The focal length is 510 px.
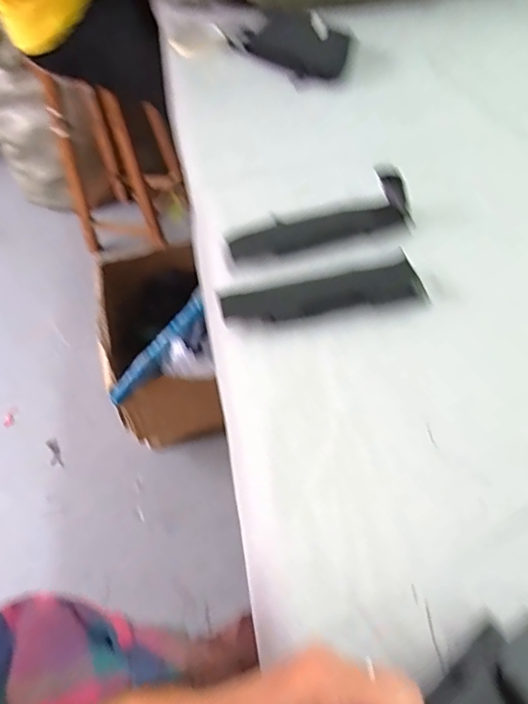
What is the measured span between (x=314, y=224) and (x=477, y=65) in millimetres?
518

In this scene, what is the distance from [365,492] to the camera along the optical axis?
38.8 cm

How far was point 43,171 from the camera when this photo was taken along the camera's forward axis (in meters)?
1.625

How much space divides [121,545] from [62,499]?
177 millimetres

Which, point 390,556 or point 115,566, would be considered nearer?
point 390,556

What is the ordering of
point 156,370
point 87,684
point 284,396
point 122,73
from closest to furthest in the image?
point 87,684, point 284,396, point 156,370, point 122,73

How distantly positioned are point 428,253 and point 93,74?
125.5 cm

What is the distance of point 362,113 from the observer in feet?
2.502

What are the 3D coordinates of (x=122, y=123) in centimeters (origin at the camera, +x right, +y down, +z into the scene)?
(-36.1, -57.9, 130.1)

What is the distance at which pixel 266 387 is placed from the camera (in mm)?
449

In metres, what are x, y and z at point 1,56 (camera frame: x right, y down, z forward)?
(-0.767, -0.861, 1.494)

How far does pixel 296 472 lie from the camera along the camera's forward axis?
1.332 feet

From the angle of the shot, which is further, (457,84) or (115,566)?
(115,566)

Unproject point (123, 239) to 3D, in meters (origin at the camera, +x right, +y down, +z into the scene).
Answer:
(-0.423, -0.338, 1.542)

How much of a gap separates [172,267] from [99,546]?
0.653 metres

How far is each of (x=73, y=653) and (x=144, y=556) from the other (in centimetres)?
90.8

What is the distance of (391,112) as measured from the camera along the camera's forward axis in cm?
78.0

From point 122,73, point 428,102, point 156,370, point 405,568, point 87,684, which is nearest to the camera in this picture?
point 87,684

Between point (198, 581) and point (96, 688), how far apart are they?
0.904 metres

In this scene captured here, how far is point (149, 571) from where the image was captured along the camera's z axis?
43.44 inches

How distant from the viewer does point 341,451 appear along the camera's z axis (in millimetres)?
406

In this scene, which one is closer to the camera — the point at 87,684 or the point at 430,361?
the point at 87,684

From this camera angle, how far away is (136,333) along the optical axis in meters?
1.240
